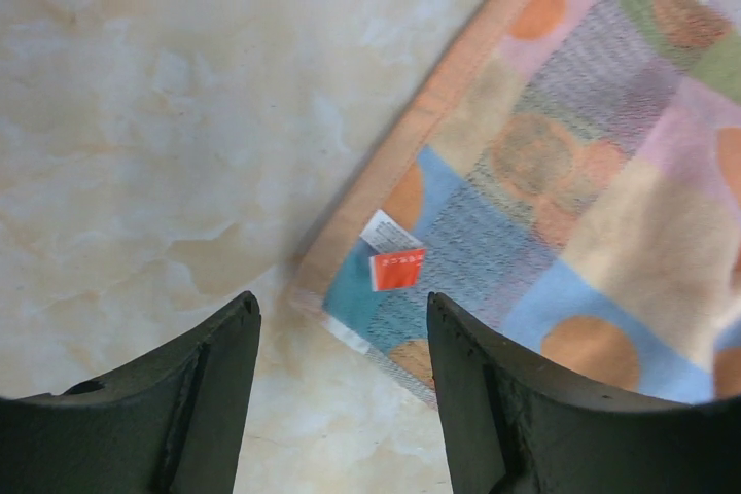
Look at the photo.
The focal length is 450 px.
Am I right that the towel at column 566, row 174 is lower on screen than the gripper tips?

No.

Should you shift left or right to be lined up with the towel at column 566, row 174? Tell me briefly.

Right, I think.

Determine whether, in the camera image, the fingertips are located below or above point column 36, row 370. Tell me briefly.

In the camera image, the fingertips are above point column 36, row 370.

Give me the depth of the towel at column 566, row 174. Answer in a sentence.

I'd estimate 21.6 centimetres.

